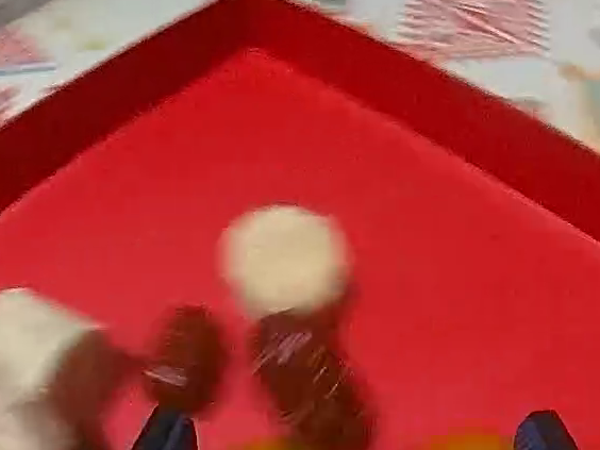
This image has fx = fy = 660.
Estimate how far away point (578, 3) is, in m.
0.326
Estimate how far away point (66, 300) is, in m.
0.193
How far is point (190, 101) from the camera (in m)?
0.252
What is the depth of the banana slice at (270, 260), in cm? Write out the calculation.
Real size ~ 3.5 cm
Edges: (221, 264), (347, 255)
Size in the image = sqrt((347 - 221)**2 + (264 - 255)**2) = 126 px
Depth = focal length * real size / size in the image = 660 * 3.5 / 126 = 18.3 cm
